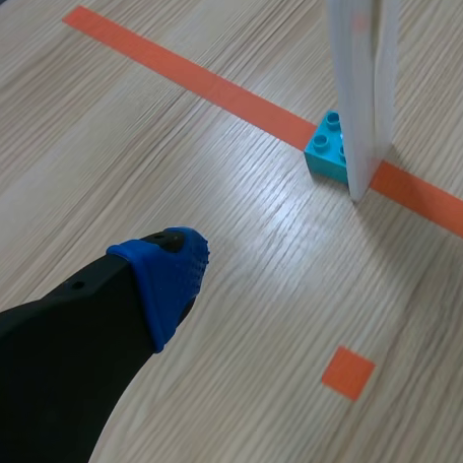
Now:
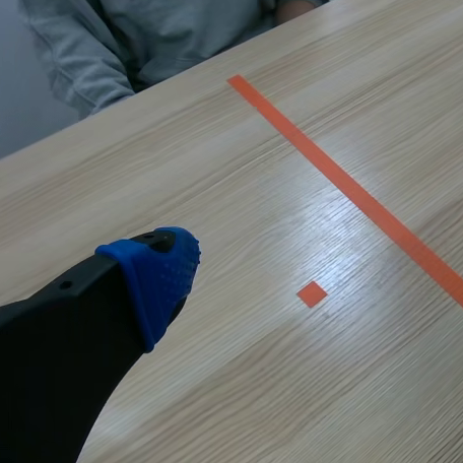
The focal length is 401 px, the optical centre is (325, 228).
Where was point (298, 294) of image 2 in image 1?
[324, 380]
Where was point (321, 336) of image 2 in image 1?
[395, 449]
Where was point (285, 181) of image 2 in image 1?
[225, 171]
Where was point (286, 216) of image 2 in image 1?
[250, 236]
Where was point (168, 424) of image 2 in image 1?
out of view
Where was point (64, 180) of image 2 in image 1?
out of view
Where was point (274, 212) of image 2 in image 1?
[226, 235]
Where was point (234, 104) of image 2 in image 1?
[88, 59]
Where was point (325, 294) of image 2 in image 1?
[371, 364]
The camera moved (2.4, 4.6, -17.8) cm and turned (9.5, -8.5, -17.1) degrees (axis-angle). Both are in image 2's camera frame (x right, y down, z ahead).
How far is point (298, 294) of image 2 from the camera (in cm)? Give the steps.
Same point in image 1: (324, 380)
Lens distortion: small
Corrected for the turn = (324, 380) rotated by (-9.5, 8.5, 17.1) degrees = (326, 463)
Disparity in y = 463 - 294 = 169 px
Pixels from centre = 463 - 228 = 235 px
Depth = (focal length * move down - pixels from centre * move ahead) / disparity = (401 * 4.6 - 235 * (-17.8)) / 169 = (1844.6 - (-4183)) / 169 = 6027.6 / 169 = 35.7 cm
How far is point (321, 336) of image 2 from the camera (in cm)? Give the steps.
Same point in image 1: (395, 449)
Lens distortion: small
Corrected for the turn = (395, 449) rotated by (-9.5, 8.5, 17.1) degrees = (379, 575)
Disparity in y = 575 - 336 = 239 px
Pixels from centre = 575 - 228 = 347 px
Depth = (focal length * move down - pixels from centre * move ahead) / disparity = (401 * 4.6 - 347 * (-17.8)) / 239 = (1844.6 - (-6176.6)) / 239 = 8021.2 / 239 = 33.6 cm
